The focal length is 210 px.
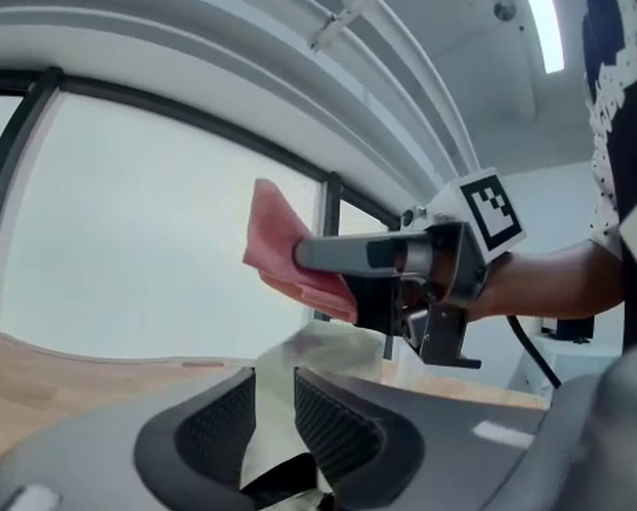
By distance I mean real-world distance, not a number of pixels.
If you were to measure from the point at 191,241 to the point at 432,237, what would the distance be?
2.942 ft

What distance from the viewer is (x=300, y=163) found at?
1164mm

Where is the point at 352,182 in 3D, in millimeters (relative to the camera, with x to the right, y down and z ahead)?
(242, -494, 1397)

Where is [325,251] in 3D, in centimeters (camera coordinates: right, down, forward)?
(0.5, -0.3, 16.0)

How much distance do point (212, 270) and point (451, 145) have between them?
63.36 inches

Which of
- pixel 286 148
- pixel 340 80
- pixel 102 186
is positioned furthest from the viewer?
pixel 286 148

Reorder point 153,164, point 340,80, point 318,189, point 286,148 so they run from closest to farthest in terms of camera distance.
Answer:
1. point 153,164
2. point 340,80
3. point 286,148
4. point 318,189

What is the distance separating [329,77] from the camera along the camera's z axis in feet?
2.779

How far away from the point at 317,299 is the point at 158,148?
1.020m

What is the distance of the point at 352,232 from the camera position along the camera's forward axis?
4.819ft

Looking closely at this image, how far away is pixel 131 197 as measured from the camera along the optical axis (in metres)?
0.620

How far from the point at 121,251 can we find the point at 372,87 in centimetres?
134.6

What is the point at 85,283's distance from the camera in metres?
0.482

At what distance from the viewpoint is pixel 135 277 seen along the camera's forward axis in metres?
0.620

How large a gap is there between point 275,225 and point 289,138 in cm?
103.1

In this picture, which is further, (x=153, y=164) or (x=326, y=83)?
(x=326, y=83)

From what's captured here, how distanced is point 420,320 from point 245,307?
917 millimetres

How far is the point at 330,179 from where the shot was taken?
1.312m

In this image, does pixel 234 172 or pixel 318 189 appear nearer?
pixel 234 172

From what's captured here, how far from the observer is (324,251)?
0.527 feet

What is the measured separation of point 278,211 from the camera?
0.570 feet

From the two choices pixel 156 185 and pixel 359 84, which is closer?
pixel 156 185

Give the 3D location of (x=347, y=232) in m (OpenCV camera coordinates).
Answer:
(0.197, -0.159, 1.427)
